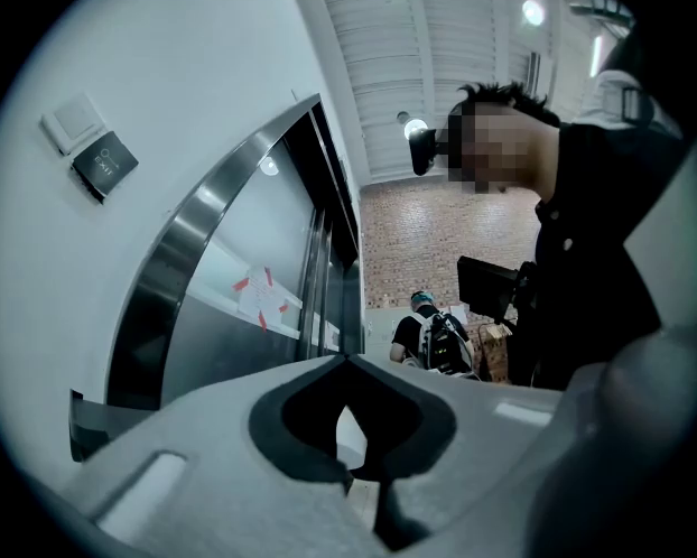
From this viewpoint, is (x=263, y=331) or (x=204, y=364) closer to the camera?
(x=204, y=364)

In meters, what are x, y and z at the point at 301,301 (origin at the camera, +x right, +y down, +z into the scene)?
(-0.313, 0.155, 1.110)

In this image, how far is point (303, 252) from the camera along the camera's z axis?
1.220 meters

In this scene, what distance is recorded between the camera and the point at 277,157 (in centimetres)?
92.1

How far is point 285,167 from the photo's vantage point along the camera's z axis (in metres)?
1.020

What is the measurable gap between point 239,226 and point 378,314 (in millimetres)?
1888

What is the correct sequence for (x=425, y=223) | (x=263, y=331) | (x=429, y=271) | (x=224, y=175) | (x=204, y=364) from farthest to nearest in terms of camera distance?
(x=425, y=223) → (x=429, y=271) → (x=263, y=331) → (x=204, y=364) → (x=224, y=175)

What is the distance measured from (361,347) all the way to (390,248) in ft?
6.462

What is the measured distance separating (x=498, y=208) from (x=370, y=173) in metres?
3.529

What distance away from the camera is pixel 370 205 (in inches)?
153.29

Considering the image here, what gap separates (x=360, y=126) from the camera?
3.142m

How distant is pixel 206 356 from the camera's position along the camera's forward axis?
41.3 cm

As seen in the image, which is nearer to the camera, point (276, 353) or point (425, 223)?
point (276, 353)

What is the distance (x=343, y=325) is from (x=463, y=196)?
411.2cm

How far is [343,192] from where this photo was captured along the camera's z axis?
2070 mm

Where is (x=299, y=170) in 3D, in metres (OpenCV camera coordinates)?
(-0.406, -0.900, 1.230)

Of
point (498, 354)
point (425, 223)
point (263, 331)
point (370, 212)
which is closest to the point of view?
point (263, 331)

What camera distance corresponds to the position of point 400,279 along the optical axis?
274.7cm

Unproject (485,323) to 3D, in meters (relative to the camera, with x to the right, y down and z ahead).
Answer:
(2.006, 0.659, 2.046)

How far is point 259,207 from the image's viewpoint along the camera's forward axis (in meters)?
0.753

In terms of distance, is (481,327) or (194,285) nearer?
(194,285)

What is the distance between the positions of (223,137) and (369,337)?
214.1 cm

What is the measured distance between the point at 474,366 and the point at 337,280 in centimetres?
218.6
